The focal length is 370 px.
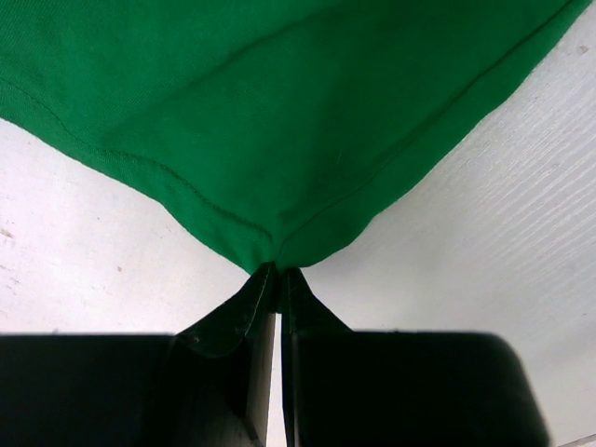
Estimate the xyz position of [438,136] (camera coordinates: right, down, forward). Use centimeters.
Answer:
(5.0, -3.2, 12.5)

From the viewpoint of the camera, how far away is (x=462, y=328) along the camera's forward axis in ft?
0.570

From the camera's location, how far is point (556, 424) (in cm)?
20.3

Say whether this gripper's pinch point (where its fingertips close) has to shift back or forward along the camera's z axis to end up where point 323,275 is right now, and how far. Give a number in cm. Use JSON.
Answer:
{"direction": "forward", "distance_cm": 2.0}

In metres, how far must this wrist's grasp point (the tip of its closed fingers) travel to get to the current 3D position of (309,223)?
0.023

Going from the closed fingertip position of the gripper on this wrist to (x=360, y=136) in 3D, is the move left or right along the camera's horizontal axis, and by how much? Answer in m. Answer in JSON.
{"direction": "right", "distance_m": 0.030}

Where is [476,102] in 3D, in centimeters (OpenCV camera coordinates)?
(5.9, -4.1, 11.6)

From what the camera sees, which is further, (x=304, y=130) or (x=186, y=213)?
(x=186, y=213)

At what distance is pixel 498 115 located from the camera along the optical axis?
11.8 cm

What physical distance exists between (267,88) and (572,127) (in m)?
0.101

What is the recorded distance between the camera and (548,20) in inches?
3.97

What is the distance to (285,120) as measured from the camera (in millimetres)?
133

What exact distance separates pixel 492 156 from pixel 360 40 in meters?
0.060

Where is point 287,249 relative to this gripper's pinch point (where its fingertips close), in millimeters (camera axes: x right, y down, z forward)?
(2, -8, 9)

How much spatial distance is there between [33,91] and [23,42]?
0.73 inches

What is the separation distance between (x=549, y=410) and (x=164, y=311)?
220 mm

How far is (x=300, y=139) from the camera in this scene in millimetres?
136

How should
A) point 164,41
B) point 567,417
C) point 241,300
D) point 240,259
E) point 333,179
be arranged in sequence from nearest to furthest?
point 241,300, point 164,41, point 333,179, point 240,259, point 567,417

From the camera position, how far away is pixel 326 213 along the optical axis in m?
0.150

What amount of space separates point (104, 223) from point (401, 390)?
0.577ft

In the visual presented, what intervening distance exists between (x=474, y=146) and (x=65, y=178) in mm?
170

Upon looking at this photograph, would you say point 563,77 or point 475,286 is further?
point 475,286

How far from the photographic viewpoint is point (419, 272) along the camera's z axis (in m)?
0.159

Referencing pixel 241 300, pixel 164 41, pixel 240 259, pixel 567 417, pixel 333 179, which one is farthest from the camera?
pixel 567 417

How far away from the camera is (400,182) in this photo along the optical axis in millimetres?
137

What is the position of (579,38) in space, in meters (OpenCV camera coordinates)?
(0.082, -0.055, 0.103)

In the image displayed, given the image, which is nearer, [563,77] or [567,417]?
[563,77]
